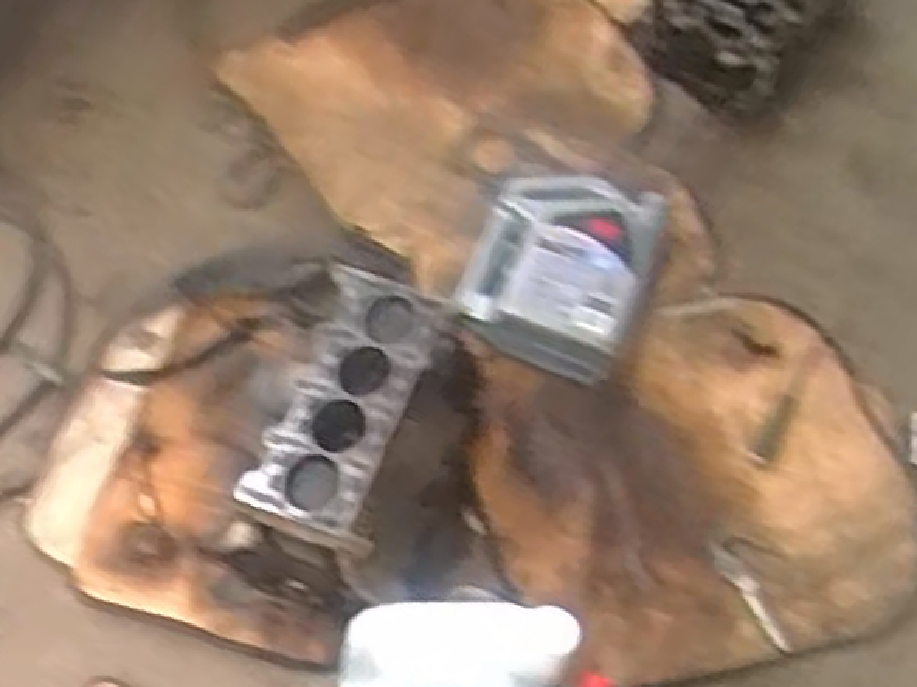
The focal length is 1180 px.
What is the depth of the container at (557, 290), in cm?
158.6
